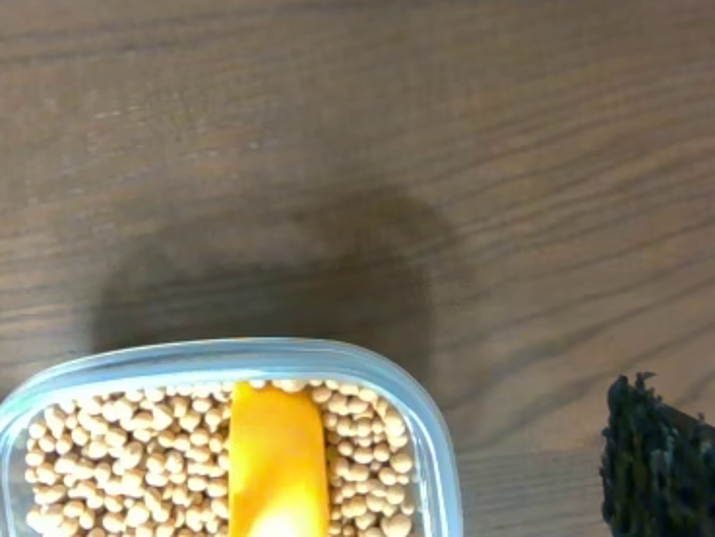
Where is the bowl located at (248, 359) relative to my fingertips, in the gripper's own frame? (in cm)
left by 0.7, down by 5.0 and forward by 10.1
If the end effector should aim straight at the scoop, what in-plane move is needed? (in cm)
right by 0.4 and down by 8.5
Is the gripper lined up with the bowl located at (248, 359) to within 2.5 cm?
No
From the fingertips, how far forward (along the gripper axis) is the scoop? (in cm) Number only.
8.3
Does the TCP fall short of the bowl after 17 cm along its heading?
No
